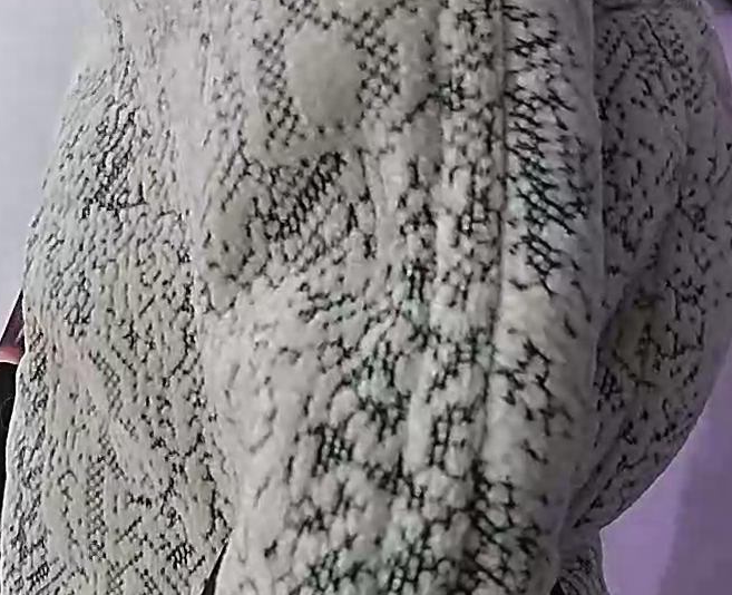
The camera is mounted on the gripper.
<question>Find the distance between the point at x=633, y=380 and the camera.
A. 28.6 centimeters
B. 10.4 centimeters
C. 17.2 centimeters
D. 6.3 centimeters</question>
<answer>B.</answer>
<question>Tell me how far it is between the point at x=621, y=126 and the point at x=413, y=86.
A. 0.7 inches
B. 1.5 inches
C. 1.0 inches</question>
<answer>B.</answer>
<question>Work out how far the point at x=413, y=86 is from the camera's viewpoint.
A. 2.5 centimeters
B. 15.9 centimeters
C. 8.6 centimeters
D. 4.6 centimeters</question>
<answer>C.</answer>
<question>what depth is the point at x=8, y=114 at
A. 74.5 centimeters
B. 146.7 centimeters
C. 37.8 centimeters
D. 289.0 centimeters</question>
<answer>B.</answer>
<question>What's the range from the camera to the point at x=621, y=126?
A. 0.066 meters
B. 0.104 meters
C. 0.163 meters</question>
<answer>B.</answer>
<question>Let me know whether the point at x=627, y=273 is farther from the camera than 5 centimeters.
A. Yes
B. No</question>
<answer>A.</answer>
